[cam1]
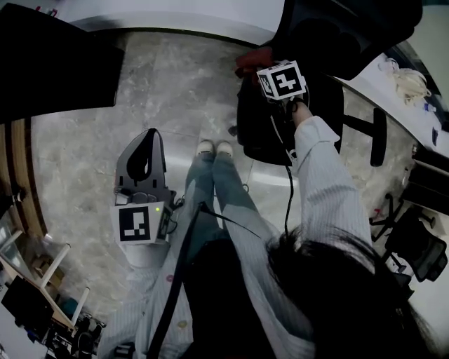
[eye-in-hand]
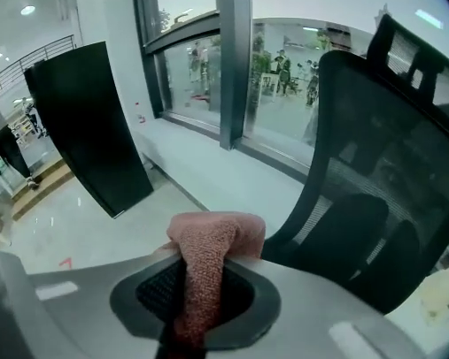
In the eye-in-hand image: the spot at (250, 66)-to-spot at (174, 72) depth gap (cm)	47.1
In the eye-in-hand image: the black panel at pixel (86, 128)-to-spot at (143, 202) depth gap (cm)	52.5
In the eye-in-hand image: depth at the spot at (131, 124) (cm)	100.5
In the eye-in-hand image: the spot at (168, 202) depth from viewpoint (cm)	98.1
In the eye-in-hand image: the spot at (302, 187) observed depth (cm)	61.5
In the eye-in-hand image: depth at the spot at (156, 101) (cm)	111.1
